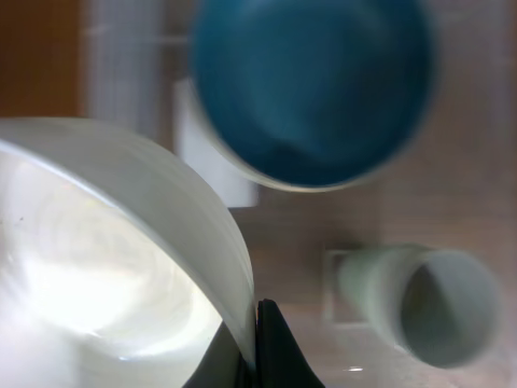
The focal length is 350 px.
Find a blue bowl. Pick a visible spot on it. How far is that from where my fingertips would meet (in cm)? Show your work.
Where the fingertips would meet: at (254, 318), depth: about 9.5 cm
Blue bowl: at (312, 68), depth: about 32.9 cm
Ahead = object depth - fingertip depth = 32.9 - 9.5 = 23.4 cm
Right of the fingertips: about 5.3 cm
Down from the fingertips: about -15.3 cm
Distance = sqrt(ahead^2 + right^2 + down^2) = sqrt(23.4^2 + 5.3^2 + (-15.3)^2) = 28.5 cm
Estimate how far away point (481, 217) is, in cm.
38.0
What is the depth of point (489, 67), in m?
0.395
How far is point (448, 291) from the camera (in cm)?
25.7
